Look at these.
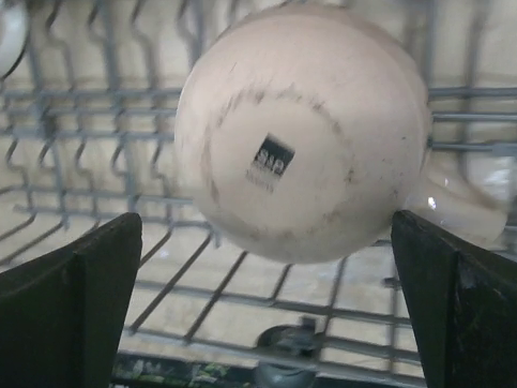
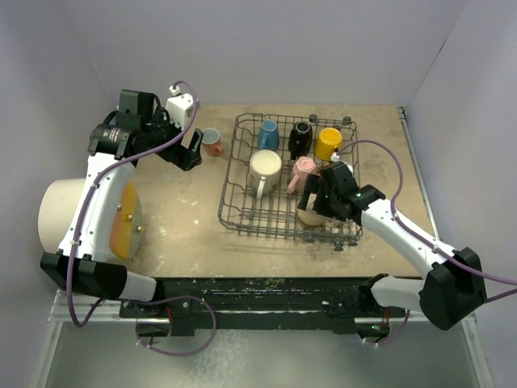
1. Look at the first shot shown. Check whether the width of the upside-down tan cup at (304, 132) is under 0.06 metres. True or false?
False
